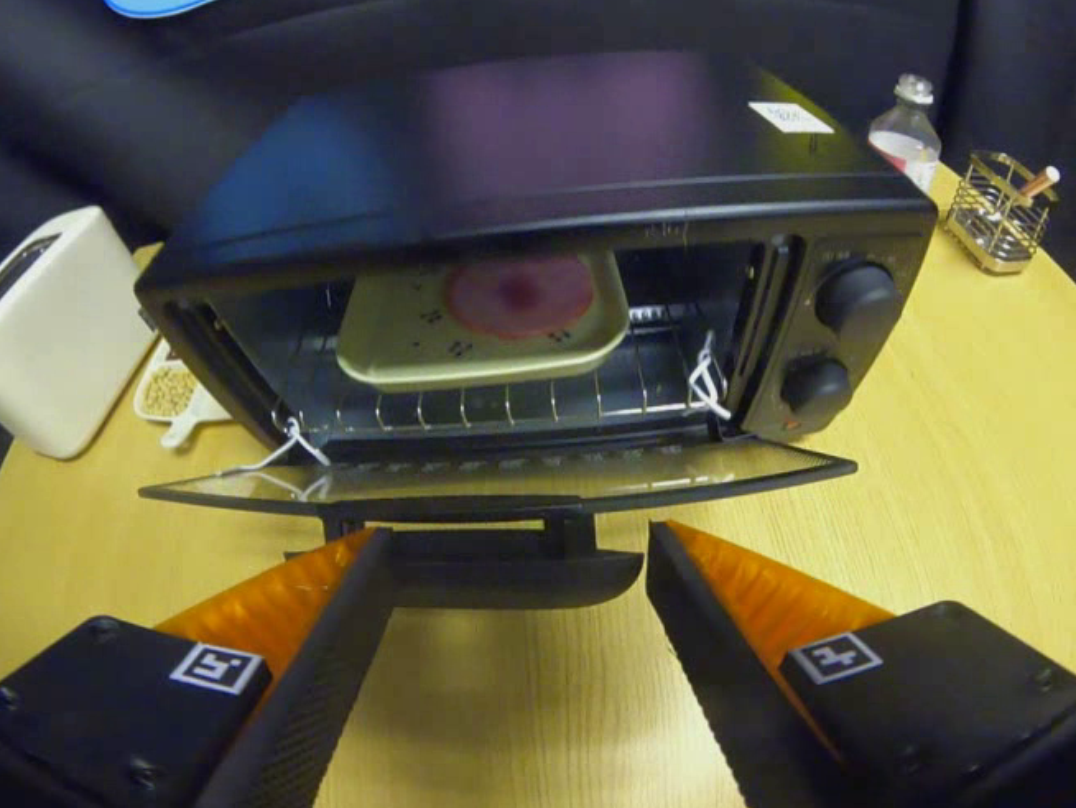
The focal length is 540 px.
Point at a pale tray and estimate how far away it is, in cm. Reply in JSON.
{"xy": [408, 344], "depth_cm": 31.0}
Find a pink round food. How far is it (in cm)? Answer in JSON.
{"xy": [524, 290], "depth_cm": 33.0}
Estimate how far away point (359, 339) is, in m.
0.32
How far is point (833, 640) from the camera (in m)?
0.07
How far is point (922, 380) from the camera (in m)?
0.31
